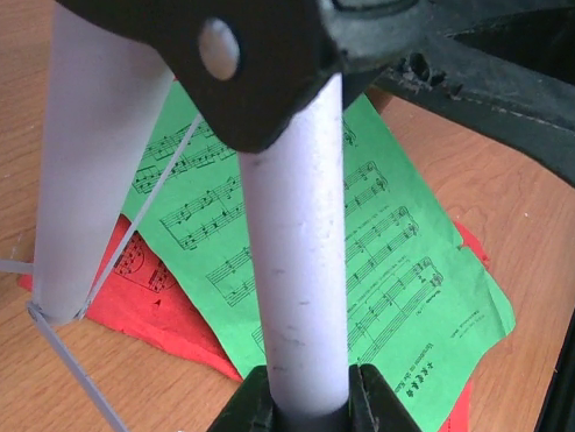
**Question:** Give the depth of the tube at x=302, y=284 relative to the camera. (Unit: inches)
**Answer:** roughly 2.3 in

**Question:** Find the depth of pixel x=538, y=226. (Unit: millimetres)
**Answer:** roughly 468 mm

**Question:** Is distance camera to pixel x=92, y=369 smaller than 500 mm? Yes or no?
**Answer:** yes

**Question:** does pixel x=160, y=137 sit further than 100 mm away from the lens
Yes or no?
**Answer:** yes

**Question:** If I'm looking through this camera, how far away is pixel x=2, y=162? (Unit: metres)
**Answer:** roughly 0.248 m

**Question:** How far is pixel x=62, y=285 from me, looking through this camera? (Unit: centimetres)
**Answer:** roughly 14.1 cm

